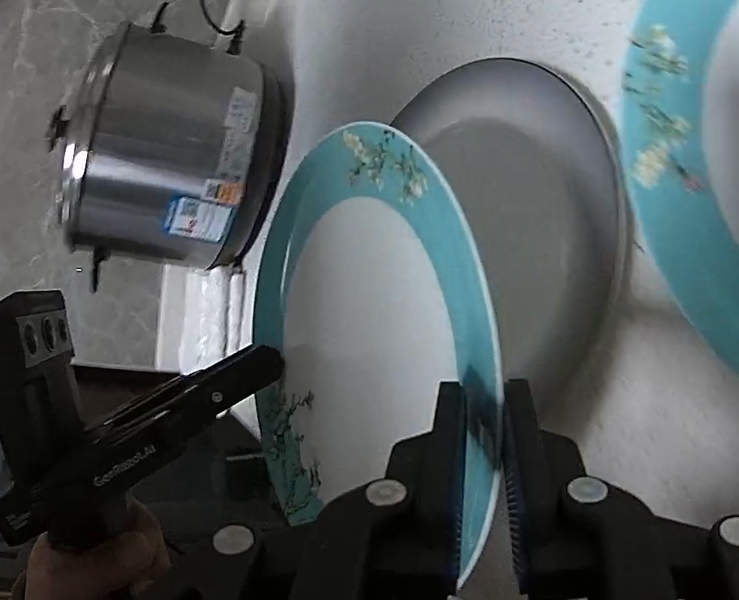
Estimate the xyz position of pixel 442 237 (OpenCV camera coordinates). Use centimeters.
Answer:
(2.1, -1.8, 14.2)

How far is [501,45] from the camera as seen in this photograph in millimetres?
247

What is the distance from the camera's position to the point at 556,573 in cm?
6.3

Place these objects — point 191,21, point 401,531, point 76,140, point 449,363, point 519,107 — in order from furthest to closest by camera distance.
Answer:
point 191,21 → point 76,140 → point 519,107 → point 449,363 → point 401,531

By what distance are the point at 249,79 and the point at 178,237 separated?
16.6cm

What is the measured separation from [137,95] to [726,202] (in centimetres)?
44.6

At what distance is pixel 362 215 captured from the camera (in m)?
0.183

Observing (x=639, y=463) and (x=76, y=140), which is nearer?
(x=639, y=463)

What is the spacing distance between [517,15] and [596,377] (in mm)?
200

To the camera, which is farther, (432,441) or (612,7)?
(612,7)

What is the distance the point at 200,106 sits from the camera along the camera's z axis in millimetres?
421

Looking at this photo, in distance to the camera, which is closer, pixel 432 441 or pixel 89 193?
pixel 432 441

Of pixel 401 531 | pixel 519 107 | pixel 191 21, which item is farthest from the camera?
pixel 191 21

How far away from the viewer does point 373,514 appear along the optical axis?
0.252 feet

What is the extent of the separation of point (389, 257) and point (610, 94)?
0.398ft

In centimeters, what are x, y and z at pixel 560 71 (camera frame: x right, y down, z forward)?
(8.8, -11.0, 20.8)

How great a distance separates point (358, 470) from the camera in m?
0.182

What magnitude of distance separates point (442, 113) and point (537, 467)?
0.711 feet

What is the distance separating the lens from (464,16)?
0.917ft

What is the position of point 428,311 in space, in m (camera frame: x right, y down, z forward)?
(0.018, 0.004, 0.152)

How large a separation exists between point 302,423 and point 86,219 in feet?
1.060

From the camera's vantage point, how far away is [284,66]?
20.64 inches

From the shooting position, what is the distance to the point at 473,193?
0.232 metres
